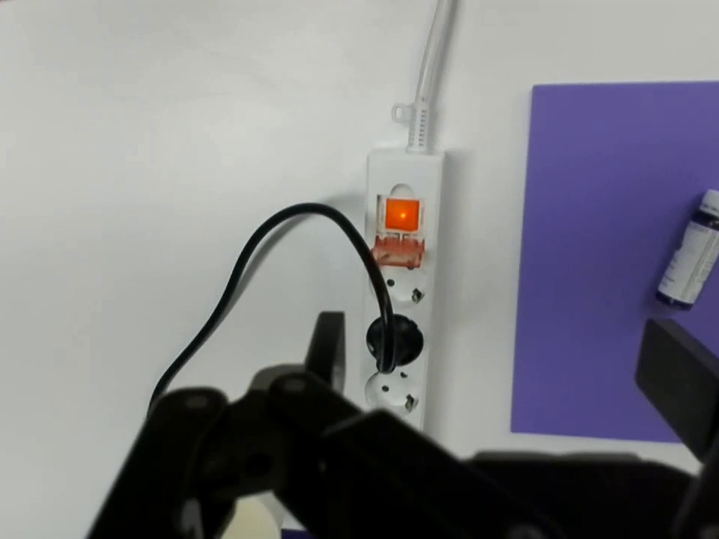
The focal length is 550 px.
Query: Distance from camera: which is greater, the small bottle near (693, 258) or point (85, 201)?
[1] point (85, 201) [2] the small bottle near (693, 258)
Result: 1
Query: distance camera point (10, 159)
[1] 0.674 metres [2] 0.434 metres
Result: 2
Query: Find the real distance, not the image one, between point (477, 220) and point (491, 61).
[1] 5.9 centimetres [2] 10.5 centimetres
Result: 2
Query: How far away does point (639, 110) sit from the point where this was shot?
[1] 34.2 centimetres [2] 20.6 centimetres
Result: 1
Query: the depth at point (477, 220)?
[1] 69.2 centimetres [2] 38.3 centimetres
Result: 2
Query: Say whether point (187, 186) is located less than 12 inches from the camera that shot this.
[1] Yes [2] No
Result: 2
